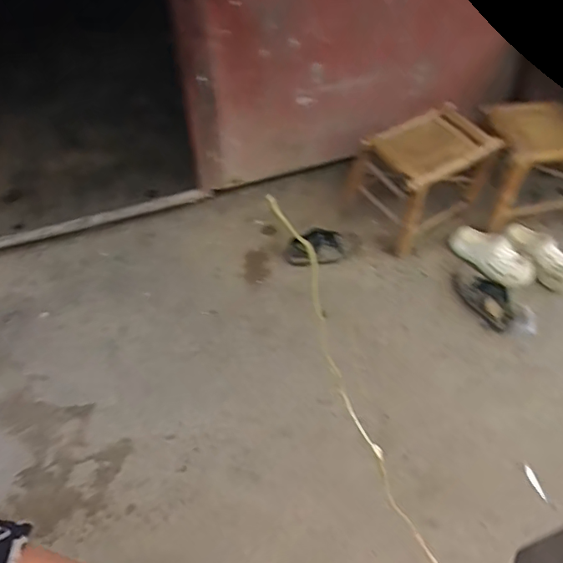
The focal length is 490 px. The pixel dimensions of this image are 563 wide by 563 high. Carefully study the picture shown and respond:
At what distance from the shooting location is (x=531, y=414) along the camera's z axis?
124.7 centimetres

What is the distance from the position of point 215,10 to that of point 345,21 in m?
0.40

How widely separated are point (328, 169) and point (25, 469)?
4.303ft

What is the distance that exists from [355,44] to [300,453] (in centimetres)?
119.7

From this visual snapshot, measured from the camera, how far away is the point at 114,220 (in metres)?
1.61

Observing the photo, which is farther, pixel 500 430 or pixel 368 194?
pixel 368 194

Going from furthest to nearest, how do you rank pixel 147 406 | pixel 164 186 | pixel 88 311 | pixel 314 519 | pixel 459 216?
pixel 164 186, pixel 459 216, pixel 88 311, pixel 147 406, pixel 314 519

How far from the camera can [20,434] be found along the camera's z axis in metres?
1.26

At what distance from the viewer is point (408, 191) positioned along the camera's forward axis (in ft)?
4.57

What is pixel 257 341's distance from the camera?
1449 millimetres

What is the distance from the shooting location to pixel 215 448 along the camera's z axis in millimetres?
1250

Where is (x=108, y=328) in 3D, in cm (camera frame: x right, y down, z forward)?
(-49.8, 13.6, 141.8)

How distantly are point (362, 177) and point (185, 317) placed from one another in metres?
0.73

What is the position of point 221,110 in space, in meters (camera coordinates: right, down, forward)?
(-0.183, -0.522, 1.507)

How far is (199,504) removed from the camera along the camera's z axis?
1176 millimetres

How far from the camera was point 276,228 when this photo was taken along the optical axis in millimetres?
1644

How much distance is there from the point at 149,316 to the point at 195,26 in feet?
2.61

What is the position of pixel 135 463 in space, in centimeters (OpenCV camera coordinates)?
(-36.2, 45.2, 122.6)

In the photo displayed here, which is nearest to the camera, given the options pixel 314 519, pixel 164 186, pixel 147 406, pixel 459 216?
pixel 314 519

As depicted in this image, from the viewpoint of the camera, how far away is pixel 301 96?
1574 mm

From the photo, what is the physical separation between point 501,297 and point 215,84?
3.393ft

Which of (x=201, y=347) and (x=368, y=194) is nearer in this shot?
(x=201, y=347)

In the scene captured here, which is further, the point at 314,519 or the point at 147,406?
the point at 147,406
